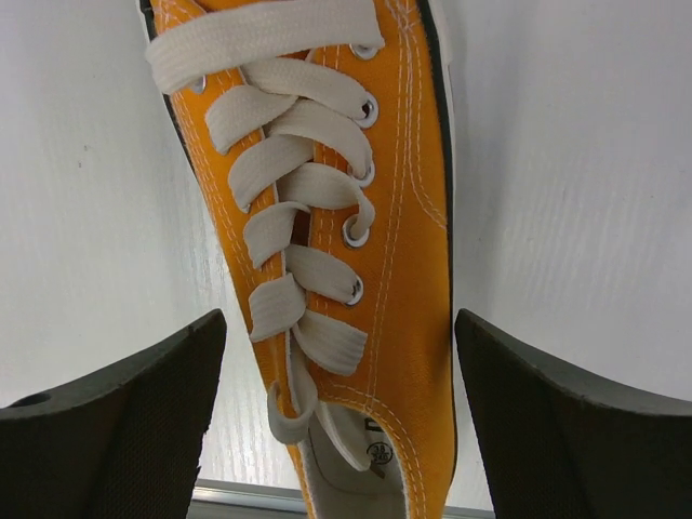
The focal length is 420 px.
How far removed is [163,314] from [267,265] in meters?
0.100

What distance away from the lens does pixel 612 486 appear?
64mm

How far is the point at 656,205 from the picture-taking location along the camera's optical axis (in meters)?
0.153

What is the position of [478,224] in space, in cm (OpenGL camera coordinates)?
(5.1, 1.4, -16.1)

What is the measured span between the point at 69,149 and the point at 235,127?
0.103 metres

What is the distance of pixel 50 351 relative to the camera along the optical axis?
0.199 m

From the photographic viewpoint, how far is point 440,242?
0.122 meters

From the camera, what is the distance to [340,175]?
108mm

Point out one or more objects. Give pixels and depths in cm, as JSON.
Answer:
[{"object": "orange canvas sneaker", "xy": [401, 216], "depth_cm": 11.5}]

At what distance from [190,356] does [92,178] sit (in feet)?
0.323

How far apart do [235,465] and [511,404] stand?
162 mm

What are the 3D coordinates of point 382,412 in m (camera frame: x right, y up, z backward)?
(0.011, -0.045, -0.125)

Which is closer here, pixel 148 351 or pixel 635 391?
pixel 635 391

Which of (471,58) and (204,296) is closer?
(471,58)

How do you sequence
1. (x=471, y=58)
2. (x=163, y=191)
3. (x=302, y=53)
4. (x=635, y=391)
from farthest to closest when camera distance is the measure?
(x=163, y=191) > (x=471, y=58) > (x=302, y=53) > (x=635, y=391)

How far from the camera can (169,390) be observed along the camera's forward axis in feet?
0.333

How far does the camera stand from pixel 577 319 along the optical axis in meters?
0.170

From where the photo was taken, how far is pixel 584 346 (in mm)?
174
